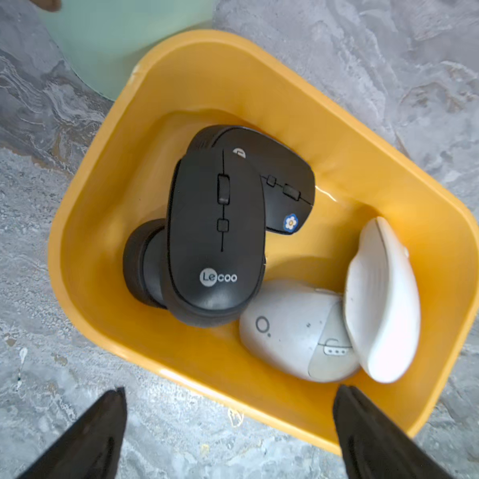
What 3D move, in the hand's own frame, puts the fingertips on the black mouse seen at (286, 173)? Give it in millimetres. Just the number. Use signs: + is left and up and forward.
[-39, 45, 125]
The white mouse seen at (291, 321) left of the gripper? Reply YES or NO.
NO
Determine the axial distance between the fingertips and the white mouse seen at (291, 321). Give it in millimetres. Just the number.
78
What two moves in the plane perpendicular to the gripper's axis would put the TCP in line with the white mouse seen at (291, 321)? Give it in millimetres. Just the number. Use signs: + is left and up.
[-41, -37]
